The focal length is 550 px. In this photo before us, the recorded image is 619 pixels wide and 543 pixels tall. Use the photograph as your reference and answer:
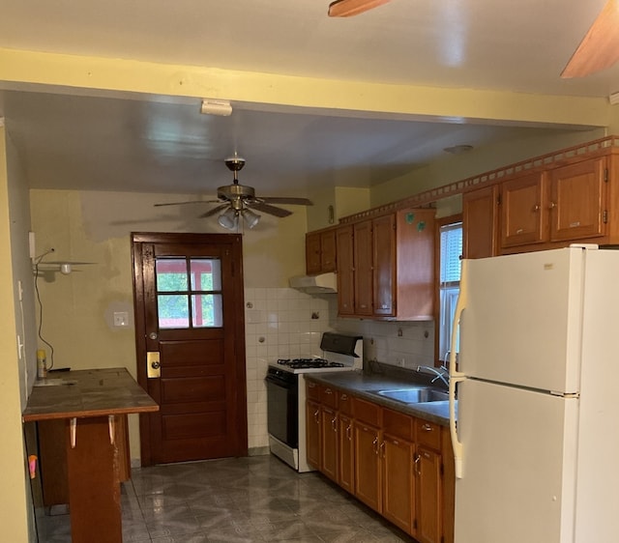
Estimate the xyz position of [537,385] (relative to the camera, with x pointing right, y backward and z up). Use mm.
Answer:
(909, -2213, -457)

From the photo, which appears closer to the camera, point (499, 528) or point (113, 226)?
point (499, 528)

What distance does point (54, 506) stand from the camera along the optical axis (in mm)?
4145

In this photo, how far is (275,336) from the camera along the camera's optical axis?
18.2ft

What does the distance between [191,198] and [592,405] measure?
161 inches

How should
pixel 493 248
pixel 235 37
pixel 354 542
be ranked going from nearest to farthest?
pixel 235 37 → pixel 493 248 → pixel 354 542

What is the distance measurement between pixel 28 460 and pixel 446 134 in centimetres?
304

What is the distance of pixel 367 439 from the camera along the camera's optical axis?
3.85m

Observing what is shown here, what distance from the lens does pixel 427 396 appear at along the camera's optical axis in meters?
3.91

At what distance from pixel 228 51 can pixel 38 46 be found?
70 centimetres

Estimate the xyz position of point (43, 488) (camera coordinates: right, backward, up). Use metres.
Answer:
(-1.91, -3.98, -1.56)

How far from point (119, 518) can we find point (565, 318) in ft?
8.57

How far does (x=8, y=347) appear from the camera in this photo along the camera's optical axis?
107 inches

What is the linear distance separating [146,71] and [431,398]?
283 centimetres

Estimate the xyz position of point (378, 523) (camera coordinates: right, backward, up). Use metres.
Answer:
(0.47, -3.79, -1.72)

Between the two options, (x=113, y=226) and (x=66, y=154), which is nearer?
(x=66, y=154)

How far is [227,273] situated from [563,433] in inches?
150

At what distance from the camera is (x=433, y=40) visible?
2053 millimetres

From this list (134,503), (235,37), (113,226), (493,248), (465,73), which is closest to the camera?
(235,37)

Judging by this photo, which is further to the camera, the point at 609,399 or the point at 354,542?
the point at 354,542

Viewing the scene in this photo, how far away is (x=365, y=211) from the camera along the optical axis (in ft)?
15.7

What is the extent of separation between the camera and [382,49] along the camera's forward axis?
6.99 feet

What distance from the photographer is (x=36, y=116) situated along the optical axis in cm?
283
